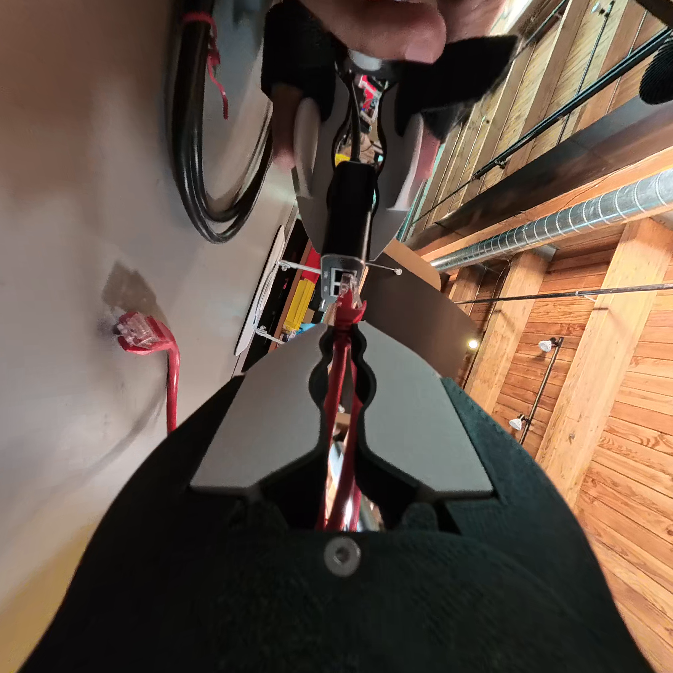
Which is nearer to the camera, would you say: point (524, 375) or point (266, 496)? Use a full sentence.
From the camera's viewpoint, the closer of point (524, 375) and point (266, 496) is point (266, 496).
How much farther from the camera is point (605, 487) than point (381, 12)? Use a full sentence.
Along the optical axis, point (605, 487) is offset behind point (381, 12) by 2159 millimeters.
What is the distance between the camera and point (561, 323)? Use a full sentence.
Point (561, 323) appears at a camera distance of 3184 millimeters.
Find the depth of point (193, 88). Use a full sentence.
The camera is separated from point (193, 88) by 97 millimeters.
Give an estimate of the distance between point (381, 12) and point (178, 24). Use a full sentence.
The 3D distance between point (381, 12) and point (178, 24) comes to 62 millimeters.
